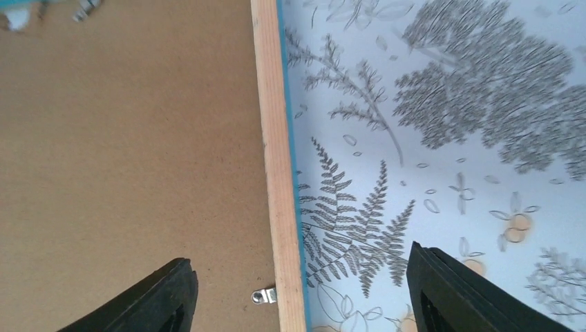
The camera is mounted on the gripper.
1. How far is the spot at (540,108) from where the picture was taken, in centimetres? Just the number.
16.2
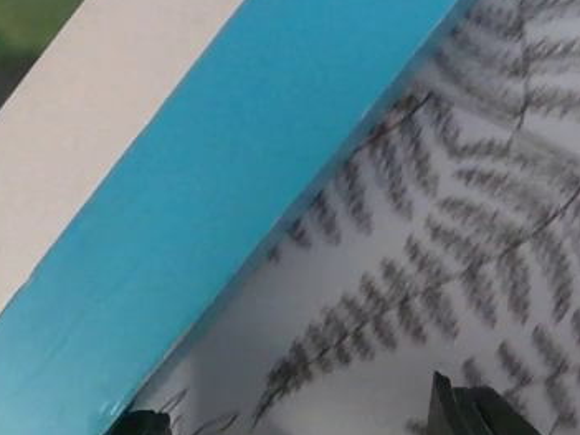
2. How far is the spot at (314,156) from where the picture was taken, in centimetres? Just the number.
8.4
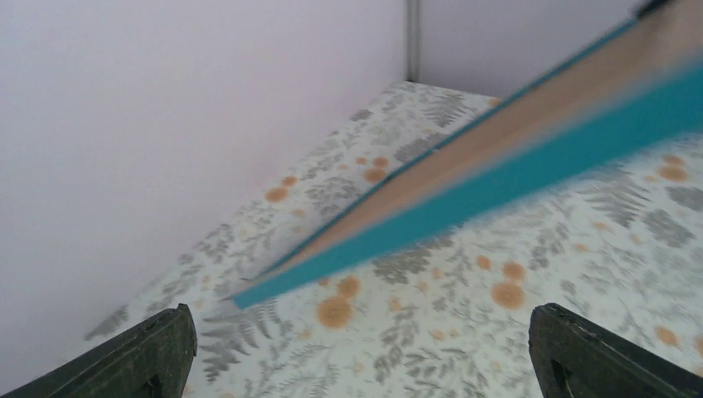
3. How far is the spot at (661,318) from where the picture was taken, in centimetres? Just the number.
40.6
